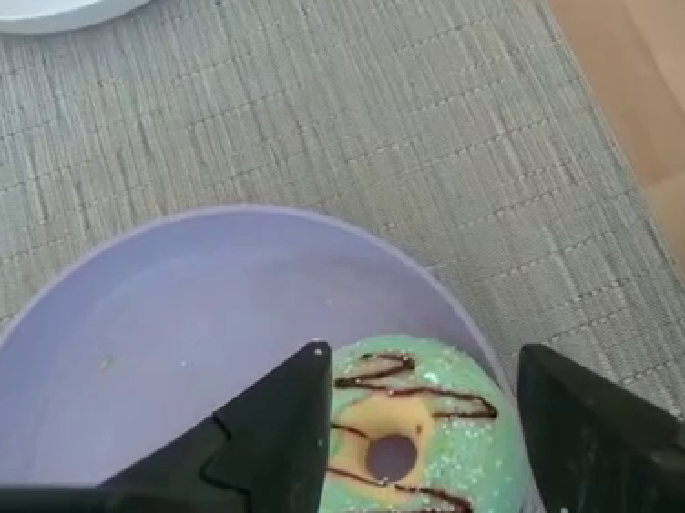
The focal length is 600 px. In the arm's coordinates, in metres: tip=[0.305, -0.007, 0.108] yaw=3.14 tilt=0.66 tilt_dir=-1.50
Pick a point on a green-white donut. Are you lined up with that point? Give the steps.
Green-white donut: pixel (399, 455)
Where the gripper would land, going straight down: (419, 424)
Gap right in the image ≈ -0.006 m
Gap up in the image ≈ -0.009 m
Image right, in the arm's axes = (cos(yaw), sin(yaw)) = (cos(3.14), sin(3.14)) = (-1.000, 0.002)
Image up, in the arm's axes = (-sin(yaw), cos(yaw)) = (-0.002, -1.000)
Move = gap right × image right + gap up × image up = -0.006 × (-1.000, 0.002) + (-0.009) × (-0.002, -1.000) = (0.006, 0.009) m
Target = tip + move = (0.305, -0.007) + (0.006, 0.009) = (0.311, 0.002) m
Length of the move = √(0.006² + 0.009²) = 0.011 m
Lined up (within 0.02 m)? 0.011 < 0.02, so yes
